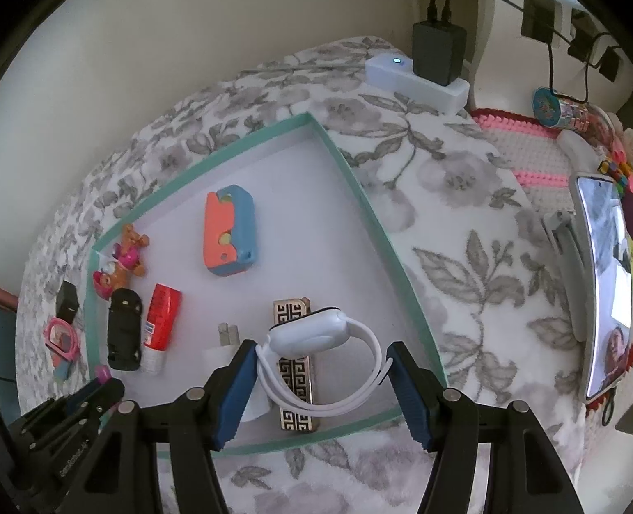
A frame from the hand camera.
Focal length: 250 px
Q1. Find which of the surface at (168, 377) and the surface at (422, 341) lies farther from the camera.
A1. surface at (168, 377)

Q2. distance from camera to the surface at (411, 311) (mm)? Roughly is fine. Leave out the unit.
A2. 135

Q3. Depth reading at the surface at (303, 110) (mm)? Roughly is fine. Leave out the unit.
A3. 239

